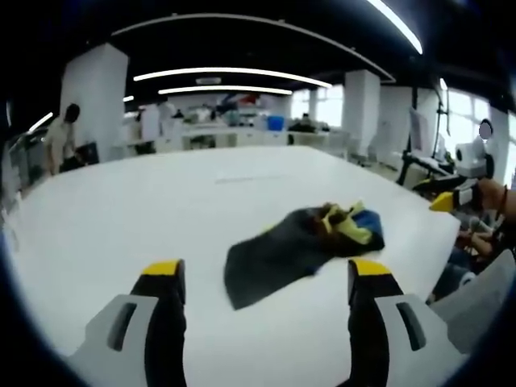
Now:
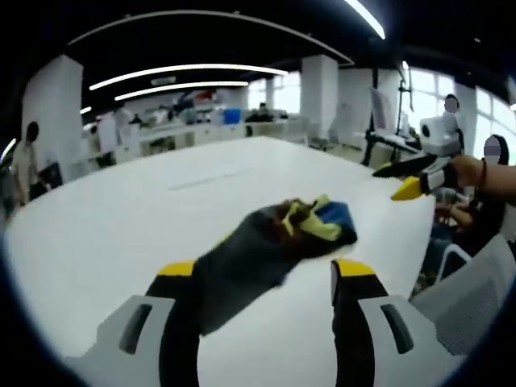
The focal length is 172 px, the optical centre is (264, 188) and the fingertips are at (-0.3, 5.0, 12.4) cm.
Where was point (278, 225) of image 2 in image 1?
[318, 222]
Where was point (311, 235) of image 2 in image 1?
[346, 237]
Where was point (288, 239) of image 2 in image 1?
[325, 236]
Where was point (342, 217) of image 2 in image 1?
[373, 224]
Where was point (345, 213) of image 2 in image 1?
[377, 221]
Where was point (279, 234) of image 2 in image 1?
[318, 231]
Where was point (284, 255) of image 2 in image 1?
[320, 250]
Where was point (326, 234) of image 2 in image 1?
[359, 237]
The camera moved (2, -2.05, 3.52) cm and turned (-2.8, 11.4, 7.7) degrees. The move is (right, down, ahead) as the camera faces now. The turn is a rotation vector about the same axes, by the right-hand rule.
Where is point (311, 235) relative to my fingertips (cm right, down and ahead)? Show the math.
Same point in image 1: (346, 237)
Lens distortion: large, but it has little effect on this depth
Corrected for the turn = (346, 237) rotated by (2.8, -11.4, -7.7) degrees = (311, 217)
Parallax in y = 217 − 235 = -18 px
Pixels from centre = 217 − 188 = 29 px
Depth = (focal length × move down − pixels from centre × move ahead) / parallax = (172 × (-2.05) − 29 × 3.52) / (-18) = (-352.6 − 102.08) / (-18) = -454.68 / (-18) = 25.3 cm
Right of the camera ≈ 7.3 cm
Down from the camera ≈ 7.3 cm
Offset = (right, down, depth) − fingertips = (7.3, 7.3, 25.3) − (-0.3, 5.0, 12.4) = (7.6, 2.3, 12.9) cm
Between the fingers? no
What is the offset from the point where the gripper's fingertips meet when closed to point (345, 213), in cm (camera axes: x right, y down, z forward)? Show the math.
Same point in image 1: (377, 221)
Lens distortion: too large to triangulate
Depth by eye ≈ 28.5 cm
Right of the camera ≈ 14.7 cm
Down from the camera ≈ 4.4 cm
Offset = (right, down, depth) − fingertips = (14.7, 4.4, 28.5) − (-0.3, 5.0, 12.4) = (15.0, -0.6, 16.1) cm
Between the fingers? no
